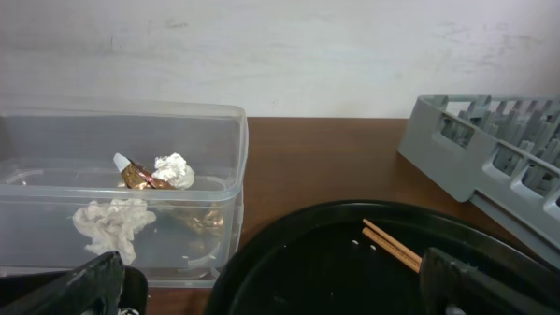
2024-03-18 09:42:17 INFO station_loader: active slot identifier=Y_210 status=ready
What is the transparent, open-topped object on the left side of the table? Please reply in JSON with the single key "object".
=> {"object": "plastic tub"}
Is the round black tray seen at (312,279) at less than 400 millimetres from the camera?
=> yes
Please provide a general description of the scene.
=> A brown table stands against a pale wall and holds a clear plastic tub containing crumpled white material and a shiny wrapper. In front is a round black tray with a pair of thin, orange-brown sticks in it, and a grey slotted rack stands on the right. Dark gripper parts are visible at the lower edge of the image.
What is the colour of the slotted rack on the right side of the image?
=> Light grey
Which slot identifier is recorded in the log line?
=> The recorded slot identifier is Y_210.
